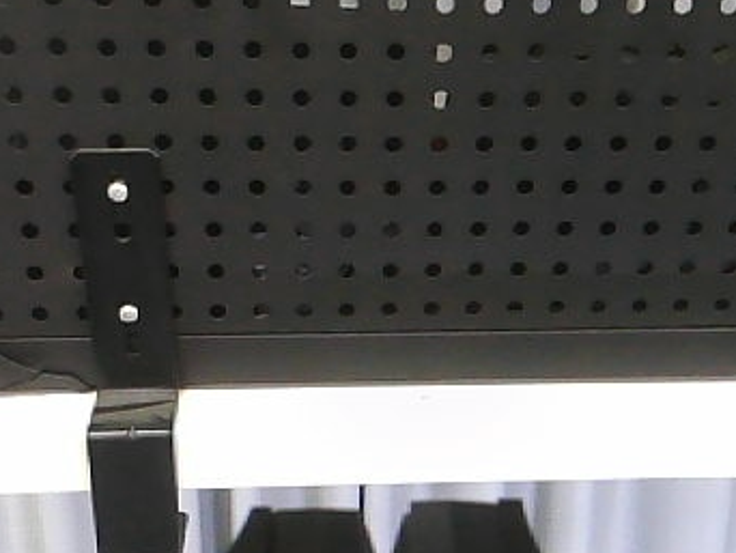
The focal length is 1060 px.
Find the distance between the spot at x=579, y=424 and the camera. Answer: 40 cm
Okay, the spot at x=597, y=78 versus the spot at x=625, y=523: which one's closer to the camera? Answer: The spot at x=597, y=78
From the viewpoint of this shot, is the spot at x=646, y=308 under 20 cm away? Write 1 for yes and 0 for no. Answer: 0
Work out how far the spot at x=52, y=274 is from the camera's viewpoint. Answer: 38 cm
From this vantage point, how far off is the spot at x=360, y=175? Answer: 37 cm
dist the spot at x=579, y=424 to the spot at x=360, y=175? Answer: 13 cm
